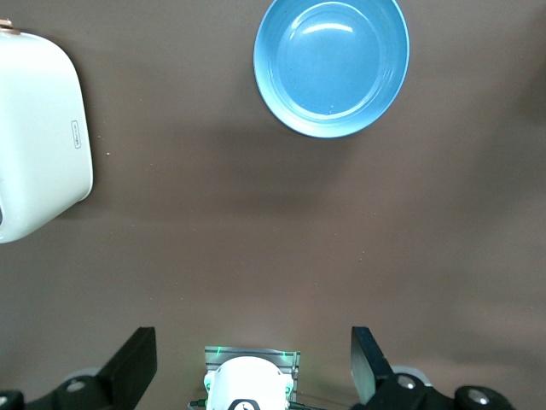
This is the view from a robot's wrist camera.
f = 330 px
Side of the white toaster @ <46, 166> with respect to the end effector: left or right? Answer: left
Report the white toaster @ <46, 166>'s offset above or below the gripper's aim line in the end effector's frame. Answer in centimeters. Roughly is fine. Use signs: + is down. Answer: -9
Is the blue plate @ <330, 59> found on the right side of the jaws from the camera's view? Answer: yes
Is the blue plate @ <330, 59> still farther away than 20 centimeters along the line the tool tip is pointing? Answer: yes
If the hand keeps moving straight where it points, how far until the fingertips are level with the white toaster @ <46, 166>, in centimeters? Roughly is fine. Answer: 24
